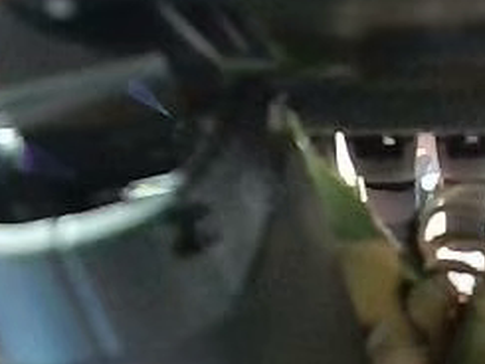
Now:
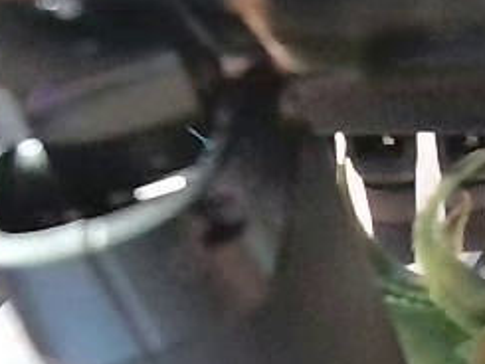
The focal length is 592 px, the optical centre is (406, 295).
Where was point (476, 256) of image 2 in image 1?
hidden
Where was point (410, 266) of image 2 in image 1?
hidden
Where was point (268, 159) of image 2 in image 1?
on the gripper
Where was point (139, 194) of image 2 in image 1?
moved
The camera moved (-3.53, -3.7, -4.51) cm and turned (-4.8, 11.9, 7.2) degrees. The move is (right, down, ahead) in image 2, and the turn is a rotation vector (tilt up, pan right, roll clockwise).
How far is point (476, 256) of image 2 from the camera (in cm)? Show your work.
In image 1: hidden, so can't triangulate
Estimated depth ≈ 12.9 cm
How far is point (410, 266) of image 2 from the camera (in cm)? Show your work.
In image 1: hidden, so can't triangulate
Estimated depth ≈ 12.4 cm
